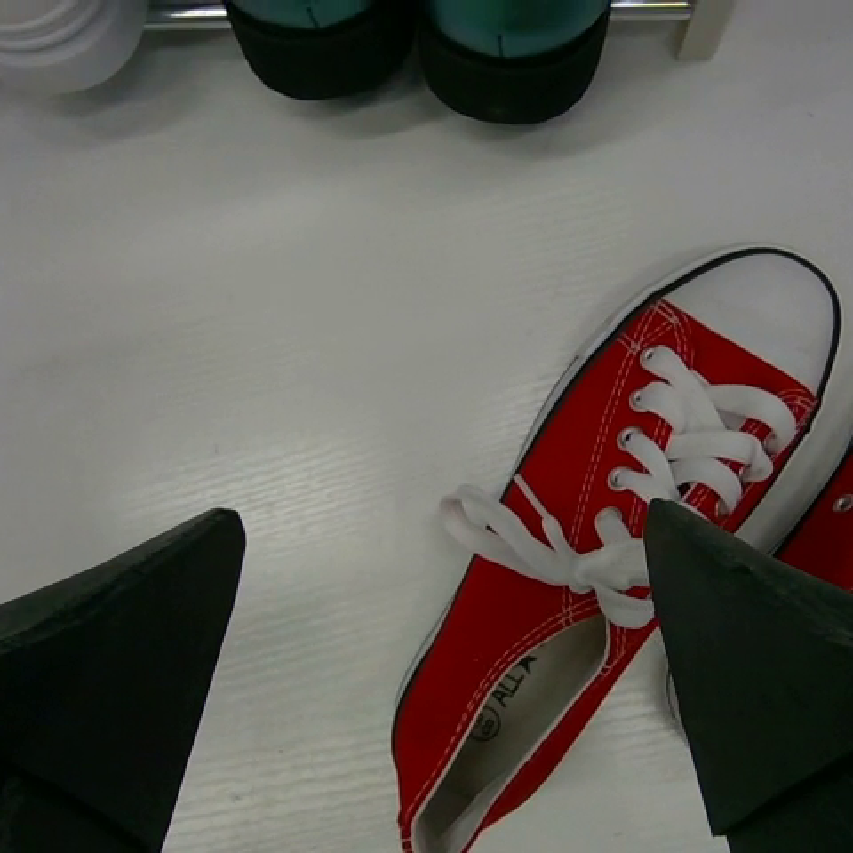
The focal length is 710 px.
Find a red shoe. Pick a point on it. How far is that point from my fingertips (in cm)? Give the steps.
Where the fingertips would meet: pixel (440, 522), depth ≈ 14.9 cm
Red shoe: pixel (546, 621), depth ≈ 23.1 cm
Ahead = object depth - fingertip depth = 23.1 - 14.9 = 8.2 cm
Right of the fingertips ≈ 3.2 cm
Down from the fingertips ≈ 4.3 cm
Distance = √(ahead² + right² + down²) = √(8.2² + 3.2² + 4.3²) = 9.8 cm
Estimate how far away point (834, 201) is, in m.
0.302
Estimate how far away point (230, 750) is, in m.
0.286
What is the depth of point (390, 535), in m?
0.294
